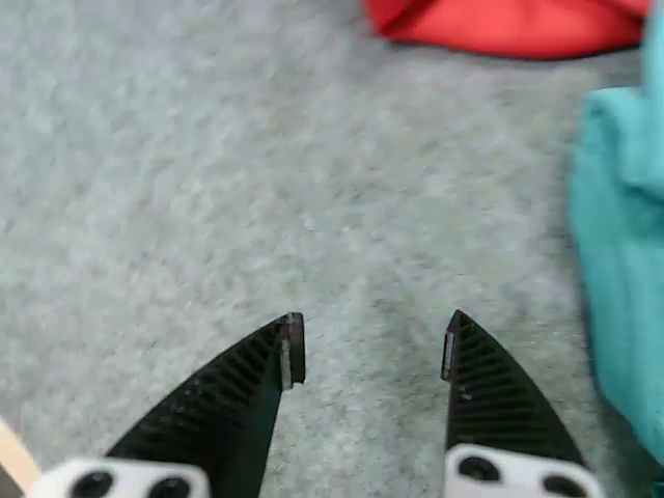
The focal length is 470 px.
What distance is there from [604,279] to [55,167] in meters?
0.193

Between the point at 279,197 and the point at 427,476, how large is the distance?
116 millimetres

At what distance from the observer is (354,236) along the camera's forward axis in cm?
17.1

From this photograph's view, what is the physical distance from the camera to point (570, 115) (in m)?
0.163

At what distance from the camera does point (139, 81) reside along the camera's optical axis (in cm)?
17.3

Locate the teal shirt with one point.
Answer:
[623,260]

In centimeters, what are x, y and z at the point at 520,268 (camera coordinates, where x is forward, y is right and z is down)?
(16.7, 7.0, 0.8)

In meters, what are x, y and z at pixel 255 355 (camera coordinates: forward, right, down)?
(0.112, -0.015, 0.026)

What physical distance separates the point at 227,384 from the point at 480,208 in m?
0.110

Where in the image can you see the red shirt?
(507,26)

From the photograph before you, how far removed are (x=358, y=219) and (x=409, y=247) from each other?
0.021 meters

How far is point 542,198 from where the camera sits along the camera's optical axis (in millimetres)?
165

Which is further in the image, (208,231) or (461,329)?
(208,231)

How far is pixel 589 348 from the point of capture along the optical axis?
16.7cm

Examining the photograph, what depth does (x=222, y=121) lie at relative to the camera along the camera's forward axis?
0.172 metres

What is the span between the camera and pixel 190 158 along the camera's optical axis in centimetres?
17.4

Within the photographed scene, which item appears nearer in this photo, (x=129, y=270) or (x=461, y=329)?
(x=461, y=329)

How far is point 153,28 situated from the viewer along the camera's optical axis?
0.172 metres

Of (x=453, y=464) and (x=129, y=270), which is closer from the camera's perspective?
(x=453, y=464)
